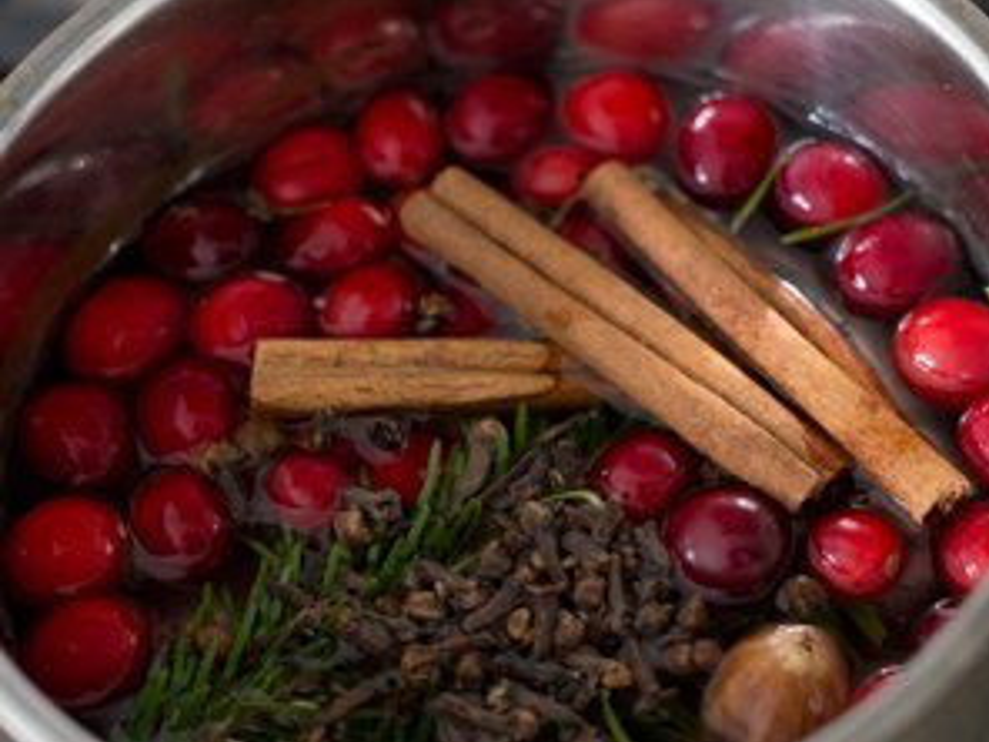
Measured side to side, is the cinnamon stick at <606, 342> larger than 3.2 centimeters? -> no
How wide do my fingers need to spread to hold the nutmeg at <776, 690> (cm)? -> I'd say 2.1 centimeters.
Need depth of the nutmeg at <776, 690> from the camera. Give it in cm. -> The depth is 53.6 centimeters.
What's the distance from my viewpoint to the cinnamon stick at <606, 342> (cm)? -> Close to 58.5 centimeters.
